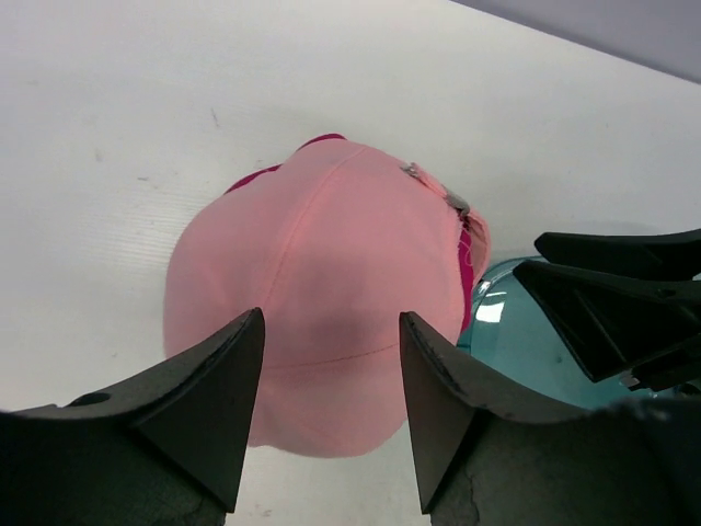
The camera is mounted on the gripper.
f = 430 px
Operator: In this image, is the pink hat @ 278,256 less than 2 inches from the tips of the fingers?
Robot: Yes
